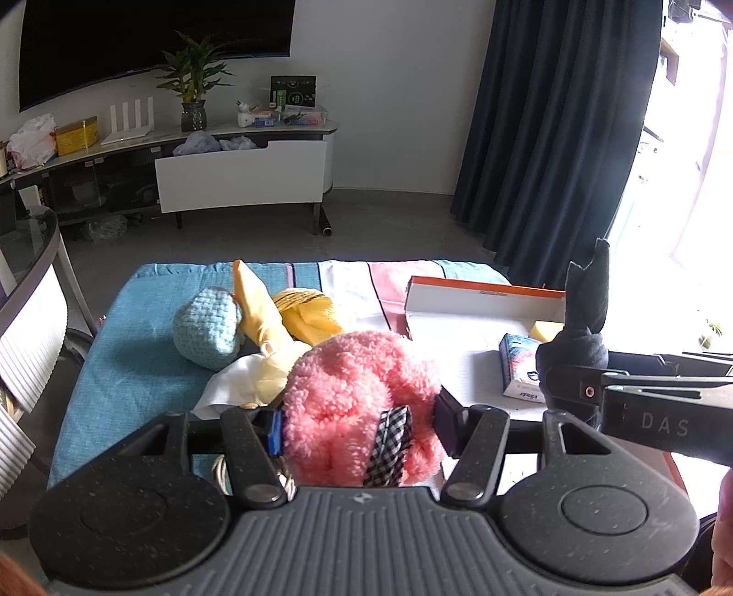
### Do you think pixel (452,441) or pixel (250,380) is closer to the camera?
Pixel (452,441) is closer to the camera.

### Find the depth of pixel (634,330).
Roughly 1157 millimeters from the viewpoint.

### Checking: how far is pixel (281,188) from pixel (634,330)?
About 1556 millimeters, straight-line.

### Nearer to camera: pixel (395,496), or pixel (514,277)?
Pixel (395,496) is in front.

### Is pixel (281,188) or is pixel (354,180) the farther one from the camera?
Pixel (354,180) lies farther out.

